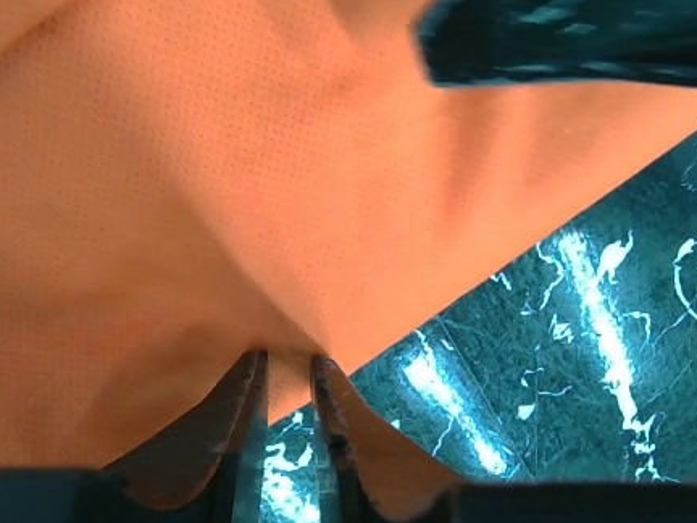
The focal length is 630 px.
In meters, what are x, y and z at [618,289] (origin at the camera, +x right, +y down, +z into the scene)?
(0.084, 0.009, 0.203)

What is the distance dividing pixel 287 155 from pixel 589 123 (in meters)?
0.072

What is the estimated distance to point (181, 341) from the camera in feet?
0.447

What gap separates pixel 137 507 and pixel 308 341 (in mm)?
108

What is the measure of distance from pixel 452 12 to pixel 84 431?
0.109m

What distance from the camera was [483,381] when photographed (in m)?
0.195

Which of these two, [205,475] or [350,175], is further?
[350,175]

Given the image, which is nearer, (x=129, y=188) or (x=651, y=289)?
(x=129, y=188)

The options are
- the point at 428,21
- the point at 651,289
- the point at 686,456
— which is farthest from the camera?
the point at 686,456

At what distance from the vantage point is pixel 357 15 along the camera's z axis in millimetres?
120

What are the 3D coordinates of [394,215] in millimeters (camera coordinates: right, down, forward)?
(10, -10, 139)

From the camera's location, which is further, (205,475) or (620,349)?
(620,349)

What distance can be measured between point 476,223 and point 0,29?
0.103m

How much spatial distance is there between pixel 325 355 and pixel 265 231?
38mm

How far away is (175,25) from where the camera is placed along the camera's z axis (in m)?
0.106

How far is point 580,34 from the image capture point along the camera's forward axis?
0.302 ft

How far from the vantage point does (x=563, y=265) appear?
189 mm

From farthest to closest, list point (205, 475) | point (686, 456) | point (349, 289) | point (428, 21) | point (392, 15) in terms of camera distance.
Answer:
1. point (686, 456)
2. point (349, 289)
3. point (392, 15)
4. point (428, 21)
5. point (205, 475)

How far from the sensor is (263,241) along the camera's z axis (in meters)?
0.129

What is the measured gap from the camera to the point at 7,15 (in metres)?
0.094

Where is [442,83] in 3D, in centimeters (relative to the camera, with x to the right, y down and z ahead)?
(1.5, -2.9, 10.4)

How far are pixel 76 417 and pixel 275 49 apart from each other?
0.086 metres

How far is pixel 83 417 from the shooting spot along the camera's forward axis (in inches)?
5.12
